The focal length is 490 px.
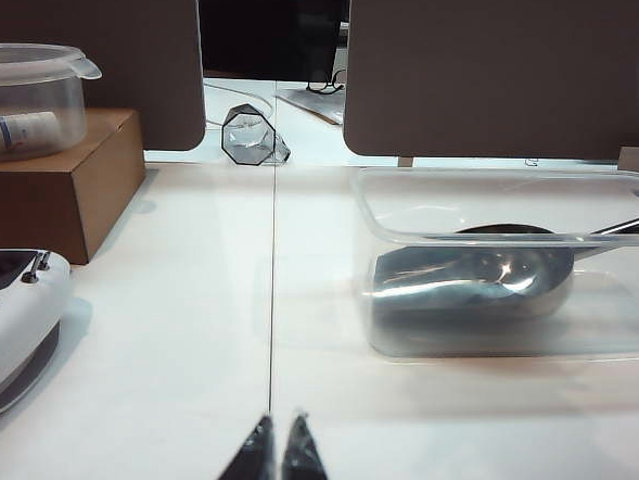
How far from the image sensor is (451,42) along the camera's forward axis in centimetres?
65.3

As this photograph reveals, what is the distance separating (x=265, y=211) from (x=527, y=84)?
16.38 inches

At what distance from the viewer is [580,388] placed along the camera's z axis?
34.3 centimetres

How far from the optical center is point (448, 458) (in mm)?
286

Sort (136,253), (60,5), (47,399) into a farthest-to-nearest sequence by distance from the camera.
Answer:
1. (60,5)
2. (136,253)
3. (47,399)

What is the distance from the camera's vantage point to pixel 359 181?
0.400 m

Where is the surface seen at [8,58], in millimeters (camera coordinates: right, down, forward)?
(-290, -170, 467)

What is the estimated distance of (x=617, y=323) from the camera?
393 mm

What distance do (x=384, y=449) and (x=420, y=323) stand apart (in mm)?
95

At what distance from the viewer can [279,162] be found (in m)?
0.734

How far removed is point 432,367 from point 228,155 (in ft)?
1.658

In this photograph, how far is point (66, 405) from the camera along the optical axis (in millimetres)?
310

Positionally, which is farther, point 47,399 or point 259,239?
point 259,239

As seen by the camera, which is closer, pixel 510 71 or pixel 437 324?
pixel 437 324

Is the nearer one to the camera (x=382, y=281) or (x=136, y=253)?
(x=382, y=281)

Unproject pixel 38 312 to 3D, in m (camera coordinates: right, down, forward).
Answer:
(-0.178, 0.046, 0.319)

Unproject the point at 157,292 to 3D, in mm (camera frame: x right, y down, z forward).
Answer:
(-136, 44, 421)

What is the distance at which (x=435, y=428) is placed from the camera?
0.305 m

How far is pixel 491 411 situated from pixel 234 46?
1.713 metres

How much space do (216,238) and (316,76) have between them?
152.8 centimetres

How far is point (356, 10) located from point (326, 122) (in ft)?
1.131

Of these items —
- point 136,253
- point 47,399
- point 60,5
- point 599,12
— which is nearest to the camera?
point 47,399

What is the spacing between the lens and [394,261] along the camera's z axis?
324 millimetres
